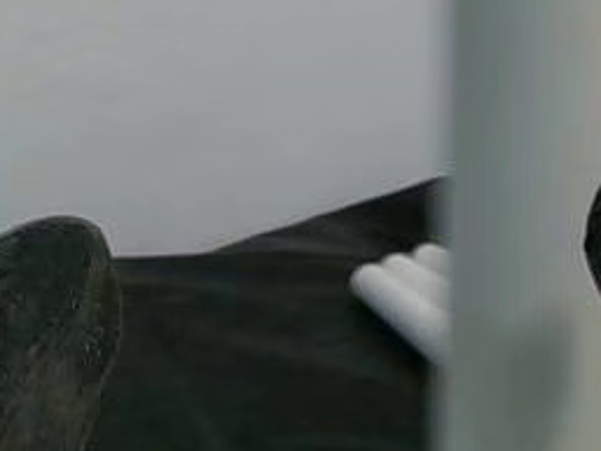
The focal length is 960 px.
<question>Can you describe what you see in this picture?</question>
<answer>A few white rod-like shapes lie on a dark surface in front of a plain pale grey background, with a dark, scuffed rounded object on the left and a blurry pale grey upright shape on the right.</answer>
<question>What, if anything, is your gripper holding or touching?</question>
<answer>I can't see my gripper clearly holding or touching anything in this view.</answer>
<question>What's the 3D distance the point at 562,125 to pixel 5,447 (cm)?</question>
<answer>8.4 cm.</answer>
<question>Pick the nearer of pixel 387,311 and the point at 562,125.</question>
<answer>The point at 562,125.</answer>
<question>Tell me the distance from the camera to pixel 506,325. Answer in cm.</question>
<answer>12.7 cm.</answer>
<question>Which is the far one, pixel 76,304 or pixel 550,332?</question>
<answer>Pixel 550,332.</answer>
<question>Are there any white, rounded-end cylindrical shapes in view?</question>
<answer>Yes, some white cylindrical shapes with rounded ends are lying side by side.</answer>
